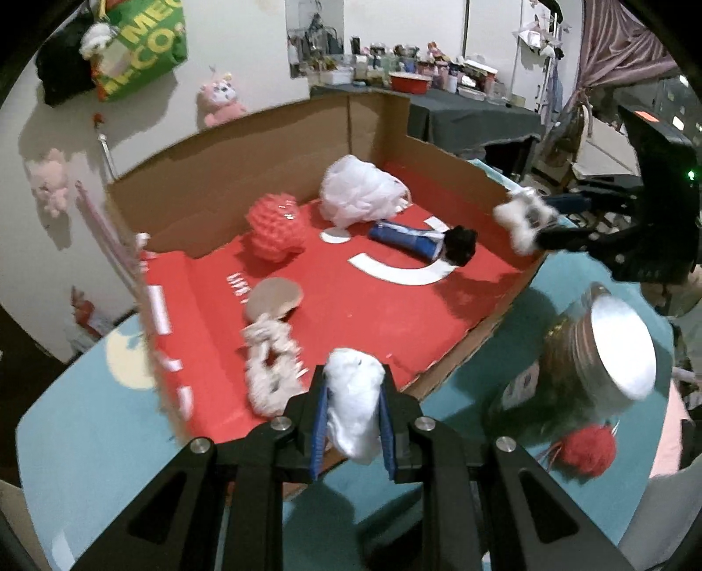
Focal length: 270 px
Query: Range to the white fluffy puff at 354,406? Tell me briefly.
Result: Close to 9 centimetres.
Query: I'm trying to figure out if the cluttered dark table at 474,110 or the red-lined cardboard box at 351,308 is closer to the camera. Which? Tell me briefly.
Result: The red-lined cardboard box, by the look of it.
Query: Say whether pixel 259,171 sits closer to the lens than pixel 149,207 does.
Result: nope
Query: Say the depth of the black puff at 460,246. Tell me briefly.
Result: 25 centimetres.
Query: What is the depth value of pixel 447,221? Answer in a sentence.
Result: The camera is 30 centimetres from pixel 447,221.
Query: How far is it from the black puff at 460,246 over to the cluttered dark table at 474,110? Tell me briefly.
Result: Straight line: 82 centimetres.
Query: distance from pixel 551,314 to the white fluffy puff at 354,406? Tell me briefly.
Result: Roughly 25 centimetres.
